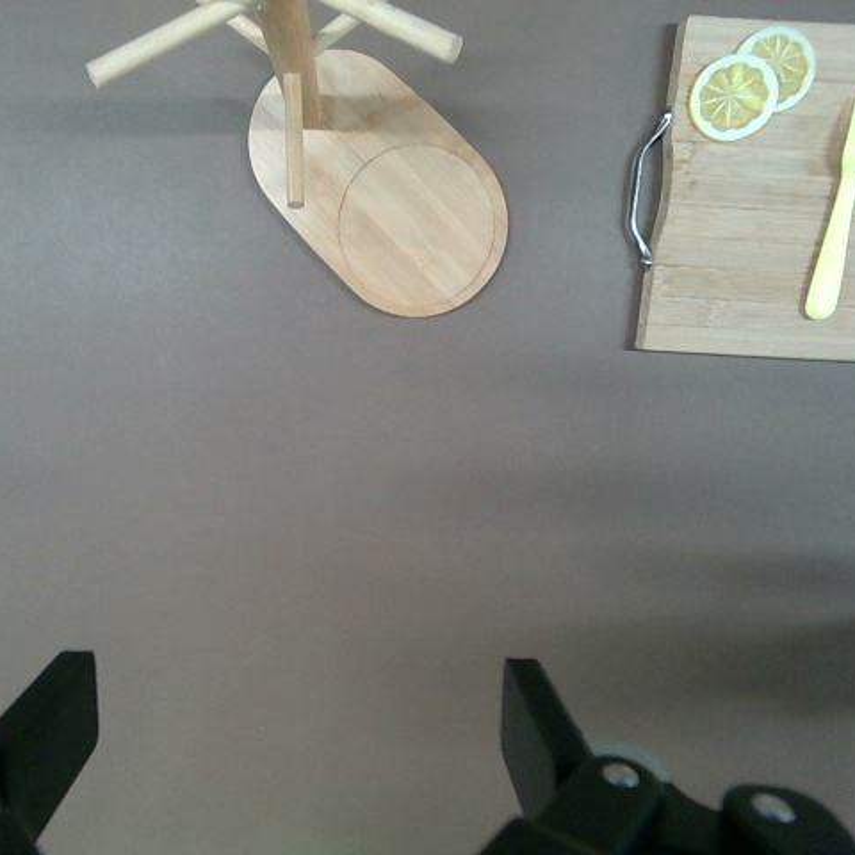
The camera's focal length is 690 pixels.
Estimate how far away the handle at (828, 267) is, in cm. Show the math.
True size ≈ 10.1 cm
Endpoints: (817, 318), (848, 181)
Size in the image = √((848 − 817)² + (318 − 181)²) = 140 px
Depth = focal length × true size / size in the image = 690 × 10.1 / 140 = 49.8 cm
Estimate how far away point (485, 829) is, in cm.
63.8
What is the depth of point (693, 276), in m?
0.529
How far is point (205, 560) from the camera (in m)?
0.588
